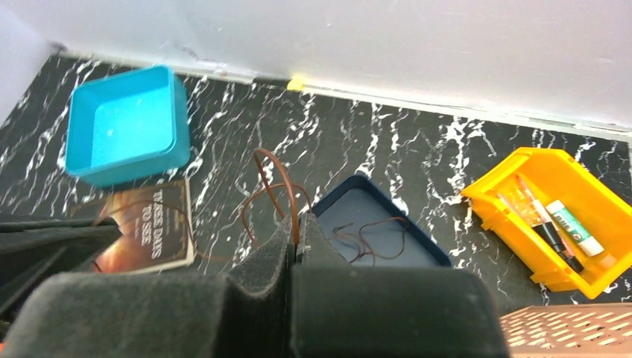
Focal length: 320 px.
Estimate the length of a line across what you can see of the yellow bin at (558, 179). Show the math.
True span ≈ 13.3 cm
Edge pixels: (517, 255), (598, 180)
Apparent span = √((598 − 517)² + (255 − 180)²) = 110 px
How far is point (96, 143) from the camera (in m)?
0.592
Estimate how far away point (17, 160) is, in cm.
60.1
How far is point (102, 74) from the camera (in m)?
0.662
